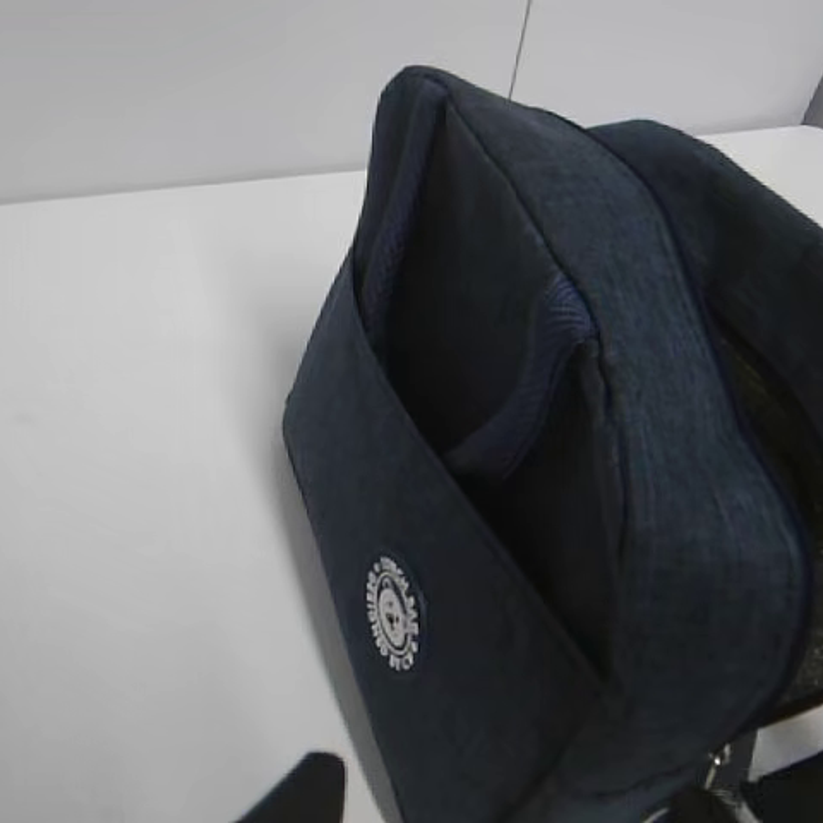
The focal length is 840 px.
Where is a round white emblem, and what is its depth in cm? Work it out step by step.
Position in the image: (391, 599)
Endpoints: (393, 559), (393, 667)
Size in pixels = 667 - 559 = 108 px
Physical size ≈ 3.6 cm
Depth = focal length · physical size / size in pixels = 840 · 3.6 / 108 = 28.0 cm
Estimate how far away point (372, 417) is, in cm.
29.1
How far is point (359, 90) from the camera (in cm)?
57.3
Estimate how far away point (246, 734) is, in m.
0.301
